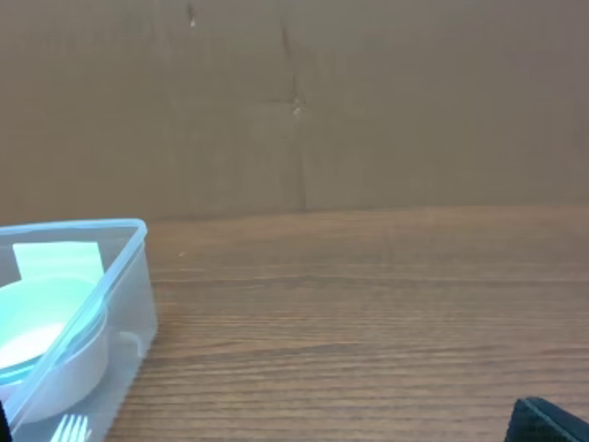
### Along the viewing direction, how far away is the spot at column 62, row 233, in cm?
I'd estimate 42.5 cm.

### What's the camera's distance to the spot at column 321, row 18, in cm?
The camera is 54.2 cm from the spot at column 321, row 18.

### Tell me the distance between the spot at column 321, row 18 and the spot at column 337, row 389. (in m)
0.368 m

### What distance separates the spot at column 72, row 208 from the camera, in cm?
68.2 cm or so.

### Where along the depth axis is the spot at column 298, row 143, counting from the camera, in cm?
I'd say 60.1 cm.

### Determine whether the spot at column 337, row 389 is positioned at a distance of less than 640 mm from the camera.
Yes

